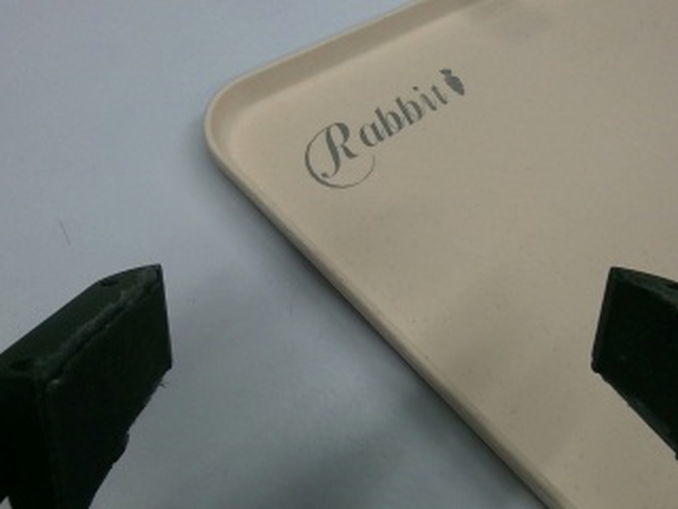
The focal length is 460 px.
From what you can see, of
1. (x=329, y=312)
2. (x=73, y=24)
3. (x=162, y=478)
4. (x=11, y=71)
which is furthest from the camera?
(x=73, y=24)

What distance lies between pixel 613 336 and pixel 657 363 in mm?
10

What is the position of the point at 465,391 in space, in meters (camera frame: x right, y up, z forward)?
(0.040, -0.044, 0.147)

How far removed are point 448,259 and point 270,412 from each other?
8.4 cm

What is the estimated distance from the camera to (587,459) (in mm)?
139

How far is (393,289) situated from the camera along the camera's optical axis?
164 millimetres

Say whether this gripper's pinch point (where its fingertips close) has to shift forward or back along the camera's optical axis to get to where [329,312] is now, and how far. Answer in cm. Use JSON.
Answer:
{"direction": "forward", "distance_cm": 4.7}

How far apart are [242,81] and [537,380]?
6.51 inches

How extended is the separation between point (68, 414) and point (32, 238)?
13.0cm

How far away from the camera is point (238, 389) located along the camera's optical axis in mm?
143

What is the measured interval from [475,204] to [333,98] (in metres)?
0.083

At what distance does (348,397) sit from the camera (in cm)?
14.5

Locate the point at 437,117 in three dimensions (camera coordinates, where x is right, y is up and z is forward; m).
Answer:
(0.046, 0.064, 0.217)

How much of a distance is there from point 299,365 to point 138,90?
0.148m

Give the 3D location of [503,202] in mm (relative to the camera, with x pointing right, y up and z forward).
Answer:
(69, 22, 192)

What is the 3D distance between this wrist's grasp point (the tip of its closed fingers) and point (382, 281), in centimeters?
5.2

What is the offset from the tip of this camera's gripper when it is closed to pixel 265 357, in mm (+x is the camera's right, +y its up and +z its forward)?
(-34, -26, 36)

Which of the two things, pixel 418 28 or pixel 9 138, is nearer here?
pixel 9 138

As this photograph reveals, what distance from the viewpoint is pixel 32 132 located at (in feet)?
0.623

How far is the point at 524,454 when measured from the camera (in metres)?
0.139

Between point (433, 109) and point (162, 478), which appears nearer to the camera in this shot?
point (162, 478)

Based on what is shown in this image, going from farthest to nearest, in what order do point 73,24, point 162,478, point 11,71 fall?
1. point 73,24
2. point 11,71
3. point 162,478

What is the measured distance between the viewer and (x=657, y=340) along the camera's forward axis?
0.256 ft

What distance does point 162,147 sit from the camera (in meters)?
0.192

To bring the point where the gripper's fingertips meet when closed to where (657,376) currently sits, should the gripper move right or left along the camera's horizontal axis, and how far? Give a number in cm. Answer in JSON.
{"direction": "right", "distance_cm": 4.5}

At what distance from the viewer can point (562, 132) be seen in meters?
0.220

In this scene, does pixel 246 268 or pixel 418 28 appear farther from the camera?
pixel 418 28
